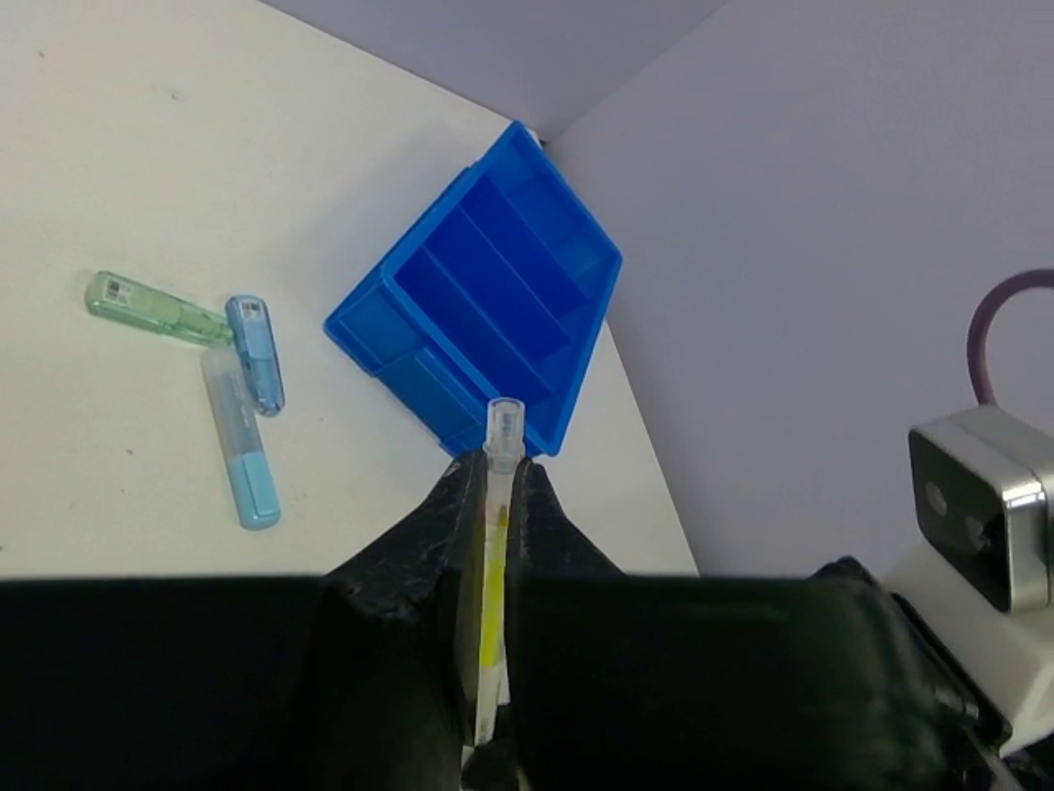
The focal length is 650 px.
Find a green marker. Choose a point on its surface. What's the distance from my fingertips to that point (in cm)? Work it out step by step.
Where the fingertips would meet: pixel (500, 474), depth ≈ 14.9 cm
Green marker: pixel (116, 297), depth ≈ 37.4 cm
Forward = object depth − fingertip depth = 37.4 − 14.9 = 22.5 cm
Right of the fingertips ≈ -23.4 cm
Down from the fingertips ≈ -7.7 cm
Straight-line distance = √(forward² + right² + down²) = √(22.5² + (-23.4)² + (-7.7)²) = 33.4 cm
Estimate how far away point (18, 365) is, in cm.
33.5
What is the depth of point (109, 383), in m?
0.366
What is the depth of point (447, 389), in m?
0.493
